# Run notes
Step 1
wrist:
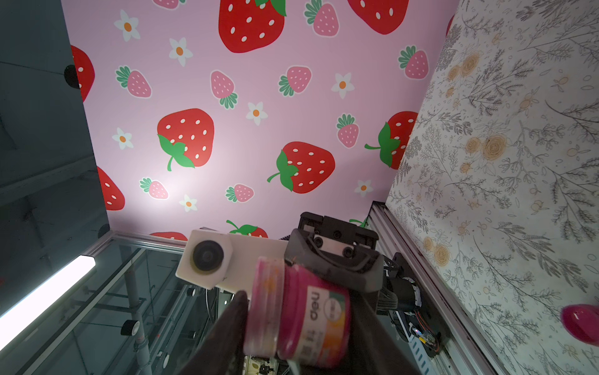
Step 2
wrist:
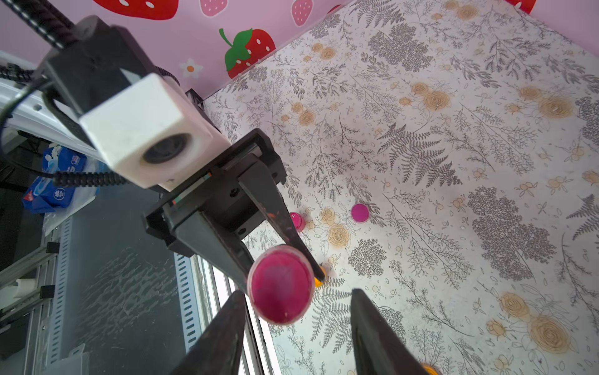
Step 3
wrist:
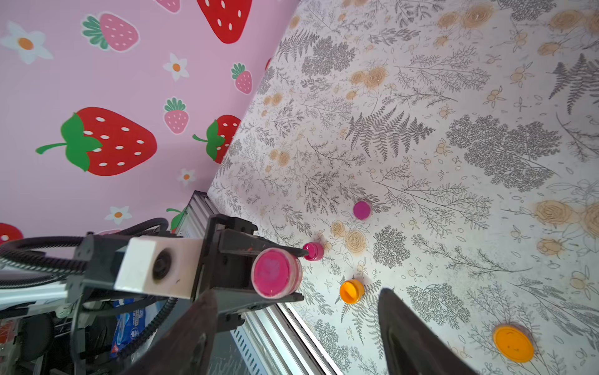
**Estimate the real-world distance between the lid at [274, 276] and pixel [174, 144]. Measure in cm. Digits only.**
63.4

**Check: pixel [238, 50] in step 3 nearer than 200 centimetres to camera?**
yes

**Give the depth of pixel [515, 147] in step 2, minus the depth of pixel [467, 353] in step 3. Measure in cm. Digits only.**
7.8

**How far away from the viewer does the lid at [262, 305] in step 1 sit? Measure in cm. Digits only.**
7.3

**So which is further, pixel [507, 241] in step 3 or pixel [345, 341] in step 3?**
pixel [345, 341] in step 3

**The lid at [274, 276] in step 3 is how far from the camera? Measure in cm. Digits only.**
15.0

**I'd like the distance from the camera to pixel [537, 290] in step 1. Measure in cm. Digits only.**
25.5

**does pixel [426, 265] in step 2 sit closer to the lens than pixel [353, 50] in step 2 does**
yes

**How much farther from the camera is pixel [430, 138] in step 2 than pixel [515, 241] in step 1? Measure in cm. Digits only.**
10.5

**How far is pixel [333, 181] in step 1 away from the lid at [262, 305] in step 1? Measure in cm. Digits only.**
63.9

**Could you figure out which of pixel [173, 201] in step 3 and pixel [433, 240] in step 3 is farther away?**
pixel [173, 201] in step 3

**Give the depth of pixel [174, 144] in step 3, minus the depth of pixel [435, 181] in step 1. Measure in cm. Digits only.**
18.9

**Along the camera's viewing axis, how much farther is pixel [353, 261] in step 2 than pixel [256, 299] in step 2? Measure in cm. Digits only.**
26.8

